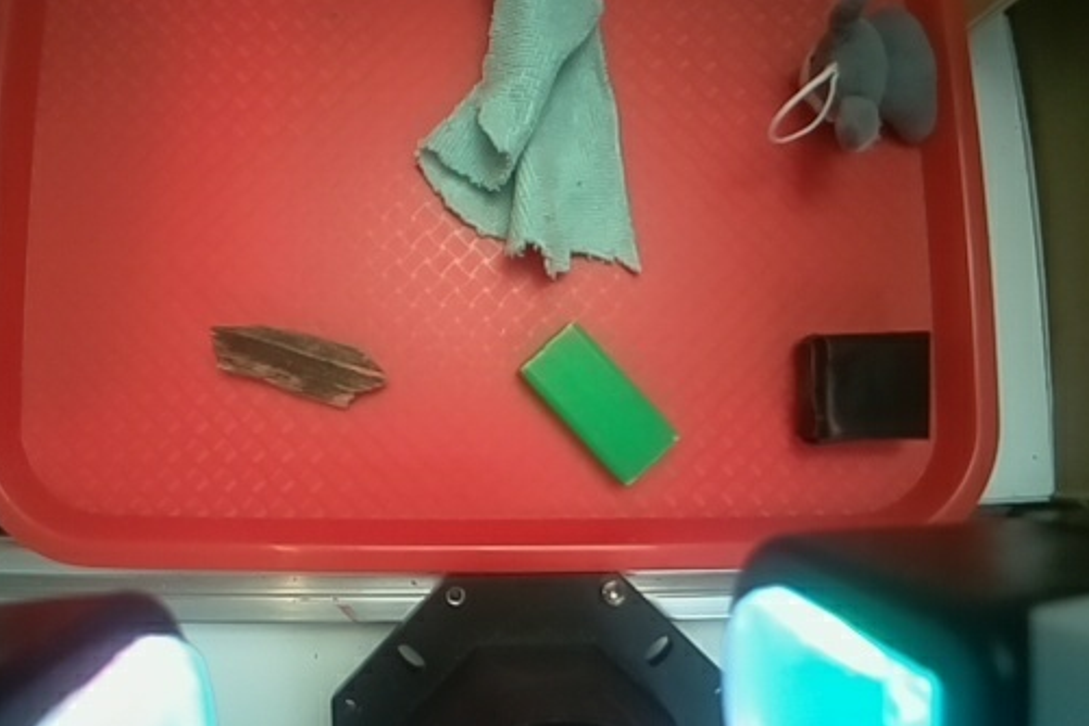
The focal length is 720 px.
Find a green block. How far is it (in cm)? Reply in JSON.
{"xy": [598, 403], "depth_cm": 28.7}
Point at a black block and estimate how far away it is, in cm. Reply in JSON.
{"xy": [864, 390], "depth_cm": 27.7}
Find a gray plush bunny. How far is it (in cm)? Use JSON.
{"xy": [868, 66], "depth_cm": 26.3}
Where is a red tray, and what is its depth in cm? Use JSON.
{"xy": [98, 120], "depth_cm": 29.9}
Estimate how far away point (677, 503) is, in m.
0.296
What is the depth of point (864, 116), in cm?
25.9
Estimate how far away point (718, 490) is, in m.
0.297
